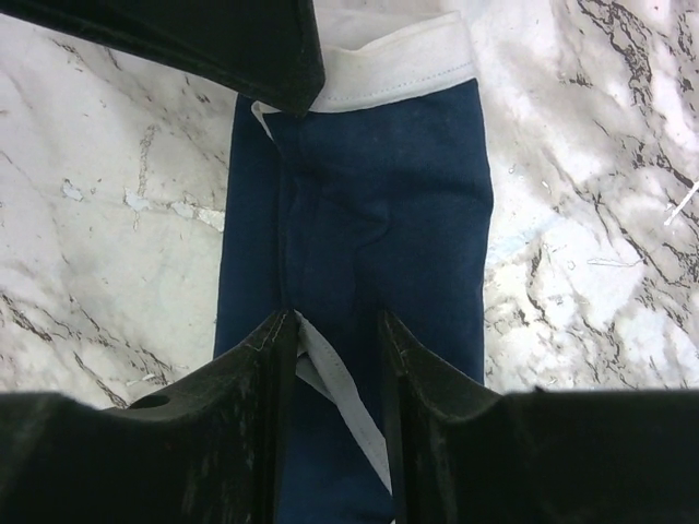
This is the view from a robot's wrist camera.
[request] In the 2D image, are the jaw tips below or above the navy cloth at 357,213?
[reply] below
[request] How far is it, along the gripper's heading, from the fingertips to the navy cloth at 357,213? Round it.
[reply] 2 cm
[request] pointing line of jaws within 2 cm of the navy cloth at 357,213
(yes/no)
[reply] no
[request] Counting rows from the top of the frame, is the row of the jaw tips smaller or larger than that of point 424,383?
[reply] smaller
